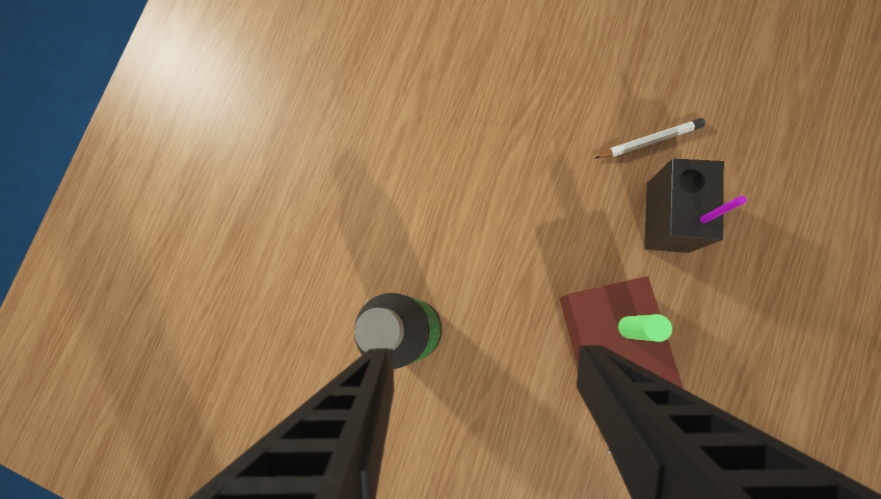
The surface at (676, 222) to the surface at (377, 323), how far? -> ~9.0 in
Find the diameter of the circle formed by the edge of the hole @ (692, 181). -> ~0.7 in
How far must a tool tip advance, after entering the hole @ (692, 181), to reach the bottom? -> ~0.3 in
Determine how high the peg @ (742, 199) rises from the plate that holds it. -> ~2.1 in
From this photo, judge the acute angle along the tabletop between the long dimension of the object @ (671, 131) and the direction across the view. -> ~17 degrees
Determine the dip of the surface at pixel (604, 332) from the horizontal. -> ~0 degrees
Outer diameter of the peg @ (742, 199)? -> ~0.2 in
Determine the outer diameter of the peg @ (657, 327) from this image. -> ~0.6 in
